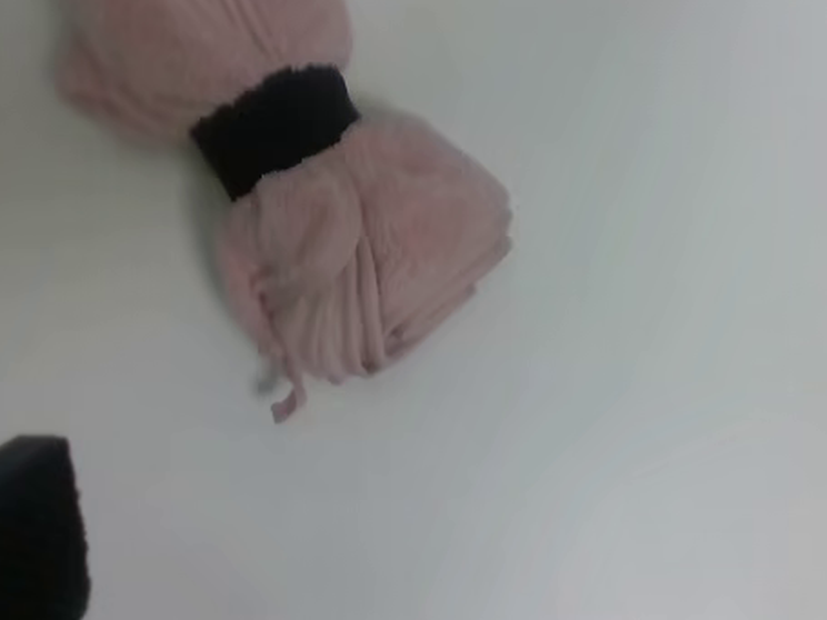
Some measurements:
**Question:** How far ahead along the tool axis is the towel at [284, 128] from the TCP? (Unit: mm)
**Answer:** 253

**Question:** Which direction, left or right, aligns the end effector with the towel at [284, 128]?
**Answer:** left

